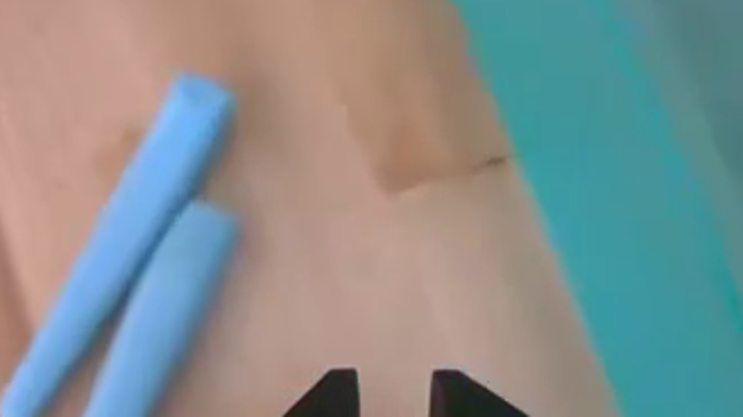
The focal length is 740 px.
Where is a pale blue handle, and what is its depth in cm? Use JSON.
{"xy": [171, 162], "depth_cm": 16.6}
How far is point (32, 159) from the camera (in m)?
0.171
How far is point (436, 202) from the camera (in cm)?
17.9
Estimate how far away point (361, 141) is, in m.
0.179
